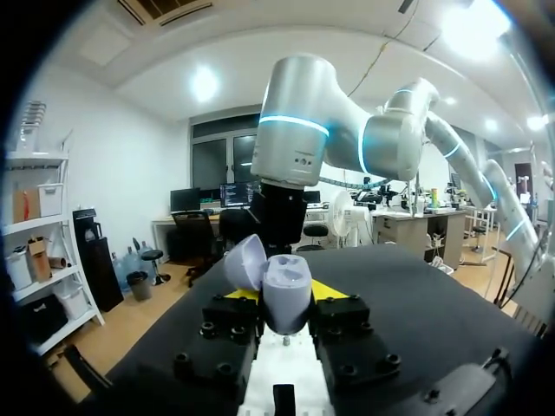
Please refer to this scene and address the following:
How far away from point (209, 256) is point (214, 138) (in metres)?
2.206

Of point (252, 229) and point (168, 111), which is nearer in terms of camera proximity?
point (252, 229)

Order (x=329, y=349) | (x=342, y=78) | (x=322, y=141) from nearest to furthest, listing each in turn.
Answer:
(x=329, y=349)
(x=322, y=141)
(x=342, y=78)

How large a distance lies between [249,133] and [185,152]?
1.278 metres

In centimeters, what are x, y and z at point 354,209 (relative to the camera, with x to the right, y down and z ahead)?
(45.0, -1.7, 114.3)

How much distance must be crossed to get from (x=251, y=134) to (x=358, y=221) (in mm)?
2487

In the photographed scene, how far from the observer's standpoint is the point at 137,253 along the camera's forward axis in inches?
63.64

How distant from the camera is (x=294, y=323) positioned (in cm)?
8.5

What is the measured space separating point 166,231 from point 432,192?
3536 millimetres

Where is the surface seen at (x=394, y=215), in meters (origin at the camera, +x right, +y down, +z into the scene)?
(0.931, 0.030, 1.374)

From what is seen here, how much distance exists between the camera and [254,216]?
9.45 inches

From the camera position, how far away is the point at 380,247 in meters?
0.632

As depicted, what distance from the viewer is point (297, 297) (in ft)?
0.270

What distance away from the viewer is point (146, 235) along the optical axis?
199.9cm

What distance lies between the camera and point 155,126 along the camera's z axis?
2.118 metres

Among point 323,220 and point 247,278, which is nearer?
point 247,278

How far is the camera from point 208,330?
0.199ft

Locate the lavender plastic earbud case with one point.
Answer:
(288,282)
